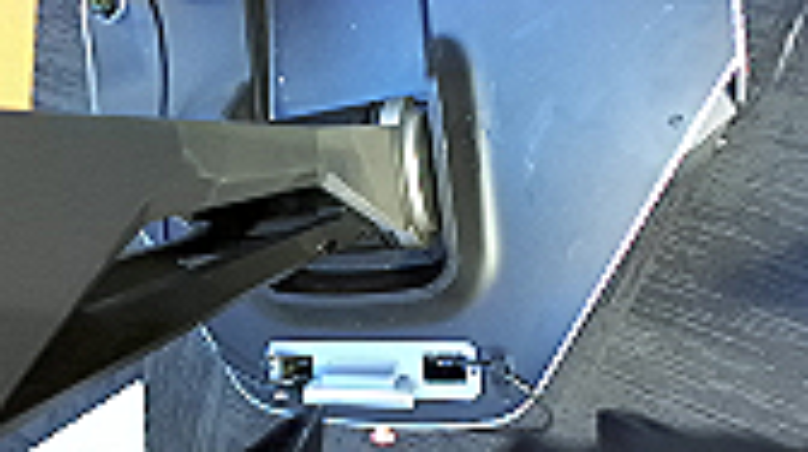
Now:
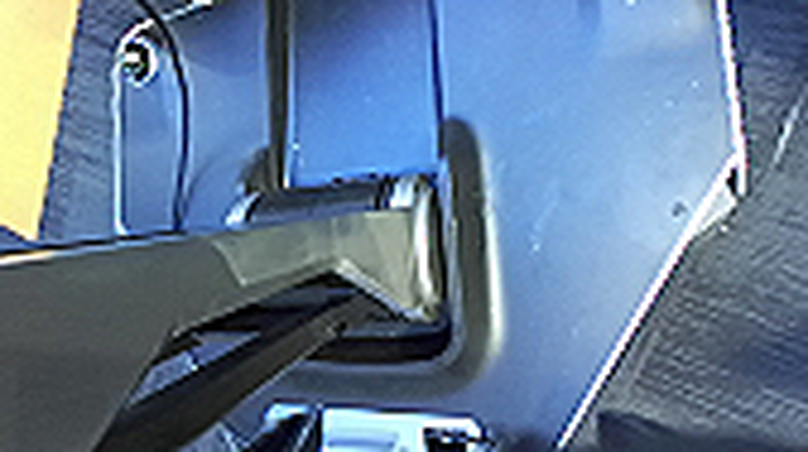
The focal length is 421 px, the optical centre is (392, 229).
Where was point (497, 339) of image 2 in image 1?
[492, 262]
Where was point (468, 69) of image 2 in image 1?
out of view
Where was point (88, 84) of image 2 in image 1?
[61, 35]
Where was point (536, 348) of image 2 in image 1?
[531, 270]
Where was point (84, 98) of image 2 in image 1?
[57, 50]
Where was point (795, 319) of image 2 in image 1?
[790, 241]
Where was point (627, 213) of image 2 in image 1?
[623, 128]
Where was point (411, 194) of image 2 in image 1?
[398, 114]
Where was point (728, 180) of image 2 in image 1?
[728, 85]
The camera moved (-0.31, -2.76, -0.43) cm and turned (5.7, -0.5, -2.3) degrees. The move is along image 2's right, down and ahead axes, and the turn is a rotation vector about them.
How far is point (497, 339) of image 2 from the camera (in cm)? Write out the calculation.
Same point in image 1: (492, 262)
Lens distortion: small
Corrected for the turn = (492, 262) rotated by (-5.7, 0.5, 2.3) degrees = (495, 309)
Parallax in y = 309 - 339 = -30 px
Pixels from centre = 309 - 229 = 80 px
Depth = (focal length * move down - pixels from centre * move ahead) / parallax = (421 * (-2.76) - 80 * (-0.43)) / (-30) = (-1161.96 - (-34.4)) / (-30) = -1127.56 / (-30) = 37.6 cm
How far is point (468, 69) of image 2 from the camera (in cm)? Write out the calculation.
Same point in image 1: out of view, so can't triangulate
Estimated depth: about 39.5 cm
